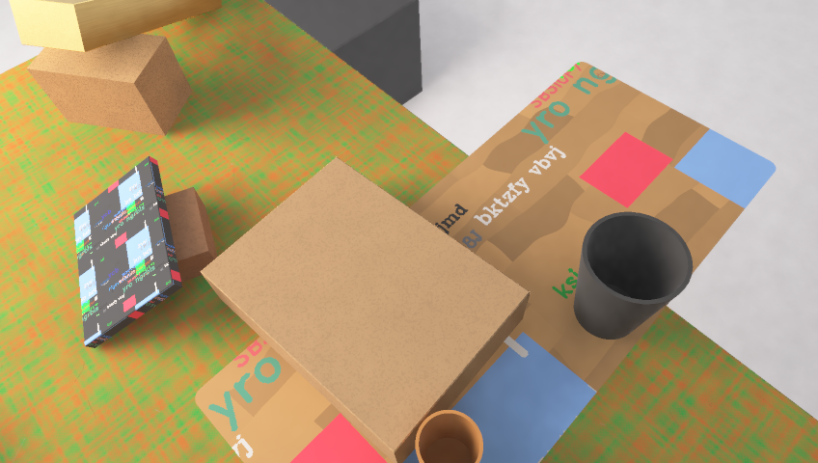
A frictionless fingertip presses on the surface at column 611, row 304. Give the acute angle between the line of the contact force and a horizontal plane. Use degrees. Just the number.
7

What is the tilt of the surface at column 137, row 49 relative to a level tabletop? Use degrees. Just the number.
0

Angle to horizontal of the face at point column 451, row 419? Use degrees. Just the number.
88

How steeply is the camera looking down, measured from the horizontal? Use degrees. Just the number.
57

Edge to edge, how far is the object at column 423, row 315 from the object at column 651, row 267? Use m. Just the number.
0.035

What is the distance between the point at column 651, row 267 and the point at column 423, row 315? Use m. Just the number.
0.170

